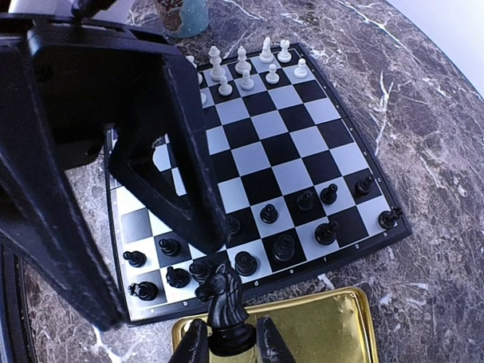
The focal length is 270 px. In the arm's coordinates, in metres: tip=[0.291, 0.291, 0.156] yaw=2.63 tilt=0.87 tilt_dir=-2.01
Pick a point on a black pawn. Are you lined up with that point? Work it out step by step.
Black pawn: at (325, 234)
Spot straight below the gripper: (231, 330)
Gap right in the picture ≈ 0.070 m
Gap up in the picture ≈ 0.066 m
Picture right, in the arm's axes = (cos(yaw), sin(yaw)) = (cos(2.63), sin(2.63)) = (-0.872, 0.490)
Picture up, in the arm's axes = (-sin(yaw), cos(yaw)) = (-0.490, -0.872)
Move = gap right × picture right + gap up × picture up = 0.070 × (-0.872, 0.490) + 0.066 × (-0.490, -0.872) = (-0.093, -0.023) m
New position = tip + move = (0.291, 0.291) + (-0.093, -0.023) = (0.198, 0.268) m
Length of the move = √((-0.093)² + (-0.023)²) = 0.096 m
Lined up (within 0.02 m)? 0.096 ≥ 0.02, so no
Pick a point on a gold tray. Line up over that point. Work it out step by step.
Gold tray: at (325, 328)
Spot straight below the gripper: (231, 330)
Gap right in the picture ≈ 0.071 m
Gap up in the picture ≈ -0.015 m
Picture right, in the arm's axes = (cos(yaw), sin(yaw)) = (cos(2.63), sin(2.63)) = (-0.872, 0.490)
Picture up, in the arm's axes = (-sin(yaw), cos(yaw)) = (-0.490, -0.872)
Move = gap right × picture right + gap up × picture up = 0.071 × (-0.872, 0.490) + (-0.015) × (-0.490, -0.872) = (-0.055, 0.048) m
New position = tip + move = (0.291, 0.291) + (-0.055, 0.048) = (0.236, 0.339) m
Length of the move = √((-0.055)² + 0.048²) = 0.073 m
Lined up before the move (within 0.02 m)? 0.073 ≥ 0.02, so no
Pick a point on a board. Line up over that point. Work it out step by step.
Board: at (284, 139)
Spot straight below the gripper: (231, 330)
Gap right in the picture ≈ 0.043 m
Gap up in the picture ≈ 0.168 m
Picture right, in the arm's axes = (cos(yaw), sin(yaw)) = (cos(2.63), sin(2.63)) = (-0.872, 0.490)
Picture up, in the arm's axes = (-sin(yaw), cos(yaw)) = (-0.490, -0.872)
Move = gap right × picture right + gap up × picture up = 0.043 × (-0.872, 0.490) + 0.168 × (-0.490, -0.872) = (-0.120, -0.125) m
New position = tip + move = (0.291, 0.291) + (-0.120, -0.125) = (0.171, 0.166) m
Length of the move = √((-0.120)² + (-0.125)²) = 0.173 m
Lined up before the move (within 0.02 m)? 0.173 ≥ 0.02, so no
